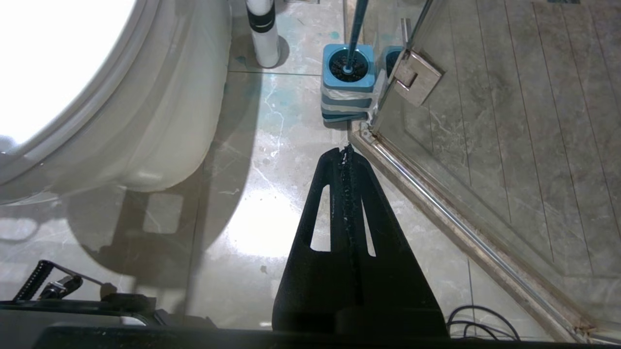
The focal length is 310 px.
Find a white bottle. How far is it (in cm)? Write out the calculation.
Location: (261, 33)
Edge pixels: (252, 34), (277, 32)
Apparent size = √((277 - 252)² + (34 - 32)²) = 25 px
Actual size ≈ 5.4 cm
Depth = focal length · actual size / apparent size = 310 · 5.4 / 25 = 67.0 cm
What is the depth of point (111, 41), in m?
0.231
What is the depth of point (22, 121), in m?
0.219
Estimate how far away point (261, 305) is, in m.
0.616
